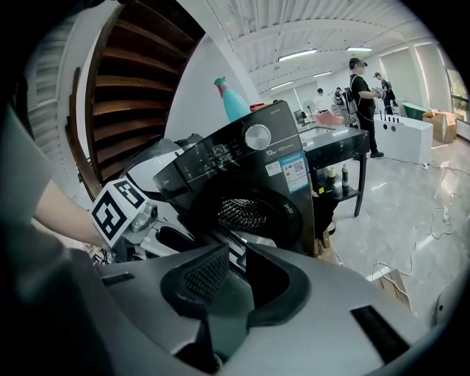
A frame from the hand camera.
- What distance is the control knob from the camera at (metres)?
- approximately 0.251 m
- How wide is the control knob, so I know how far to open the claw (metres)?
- approximately 0.064 m
